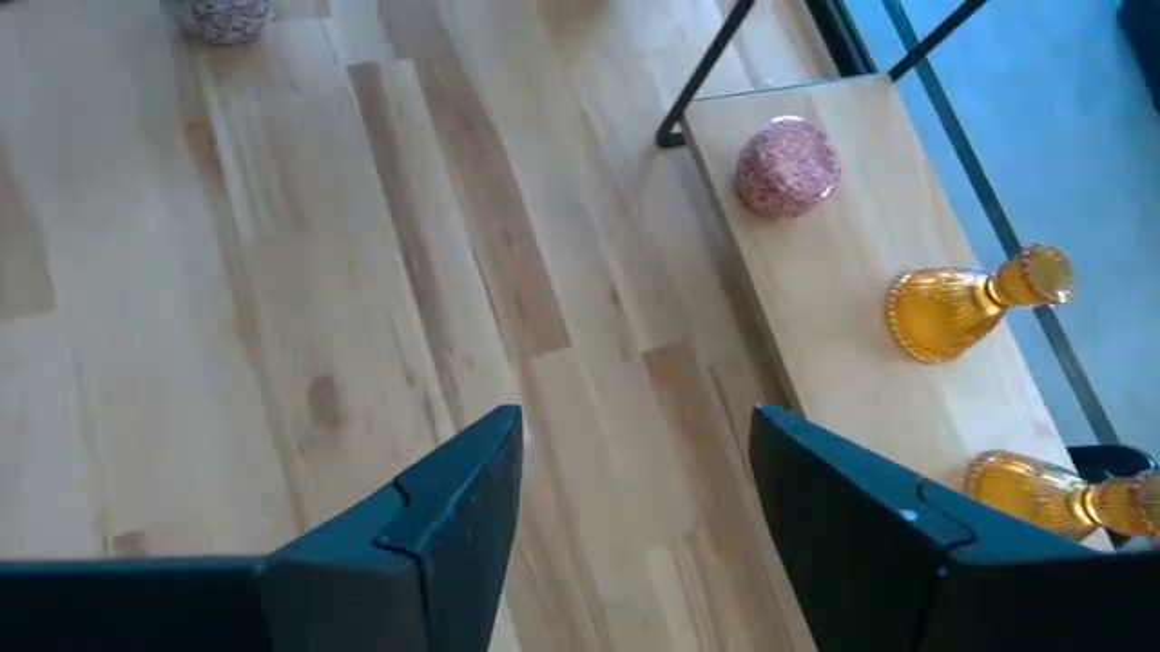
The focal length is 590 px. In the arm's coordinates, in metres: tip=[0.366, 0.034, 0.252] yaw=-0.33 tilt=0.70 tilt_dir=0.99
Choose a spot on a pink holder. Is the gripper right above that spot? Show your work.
Pink holder: pixel (787, 174)
Where the gripper would land: (514, 488)
Error right in the image ≈ 0.153 m
Error up in the image ≈ 0.188 m
Image right, in the arm's axes = (cos(yaw), sin(yaw)) = (cos(-0.33), sin(-0.33)) = (0.946, -0.324)
Image up, in the arm's axes = (-sin(yaw), cos(yaw)) = (0.324, 0.946)
Move = error right × image right + error up × image up = 0.153 × (0.946, -0.324) + 0.188 × (0.324, 0.946) = (0.206, 0.128) m
New position = tip + move = (0.366, 0.034) + (0.206, 0.128) = (0.572, 0.162) m
Length of the move = √(0.206² + 0.128²) = 0.243 m
Lined up (within 0.02 m)? 0.243 ≥ 0.02, so no
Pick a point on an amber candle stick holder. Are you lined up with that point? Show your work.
Amber candle stick holder: pixel (948, 301)
Where the gripper would land: (514, 488)
Error right in the image ≈ 0.275 m
Error up in the image ≈ 0.121 m
Image right, in the arm's axes = (cos(yaw), sin(yaw)) = (cos(-0.33), sin(-0.33)) = (0.946, -0.324)
Image up, in the arm's axes = (-sin(yaw), cos(yaw)) = (0.324, 0.946)
Move = error right × image right + error up × image up = 0.275 × (0.946, -0.324) + 0.121 × (0.324, 0.946) = (0.299, 0.025) m
New position = tip + move = (0.366, 0.034) + (0.299, 0.025) = (0.665, 0.059) m
Length of the move = √(0.299² + 0.025²) = 0.300 m
Lined up (within 0.02 m)? 0.300 ≥ 0.02, so no
